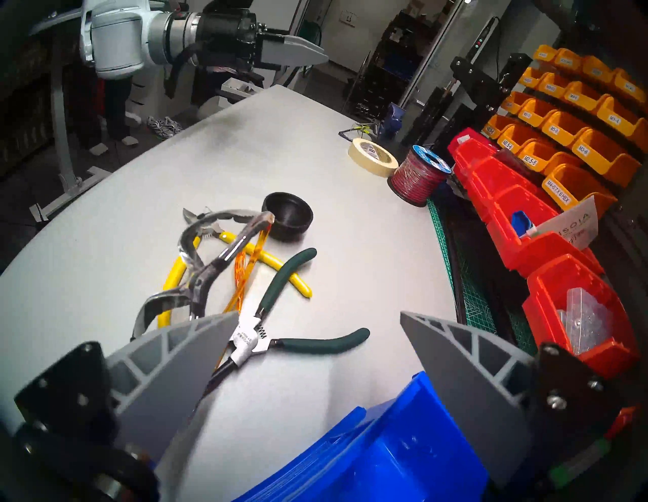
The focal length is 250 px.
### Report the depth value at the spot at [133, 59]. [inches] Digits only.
10.6

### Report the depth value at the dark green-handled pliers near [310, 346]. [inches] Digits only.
7.7

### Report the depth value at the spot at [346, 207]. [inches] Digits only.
14.9

